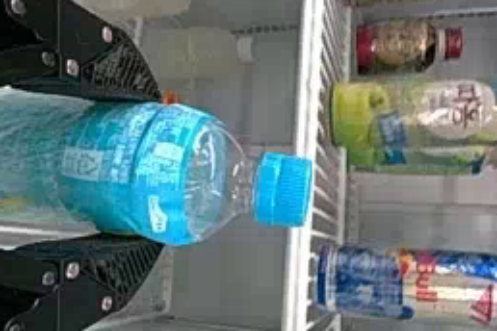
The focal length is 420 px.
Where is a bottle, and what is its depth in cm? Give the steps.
Position in the image: (133, 168)
Opposite edges: (121, 231), (133, 105)
Size in the image = √((133 − 121)² + (231 − 105)²) = 127 px
Physical size ≈ 5.1 cm
Distance = focal length × physical size / size in the image = 420 × 5.1 / 127 = 16.9 cm
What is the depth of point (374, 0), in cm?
38.4
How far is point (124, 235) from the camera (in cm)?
17.0
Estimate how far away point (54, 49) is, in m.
0.127
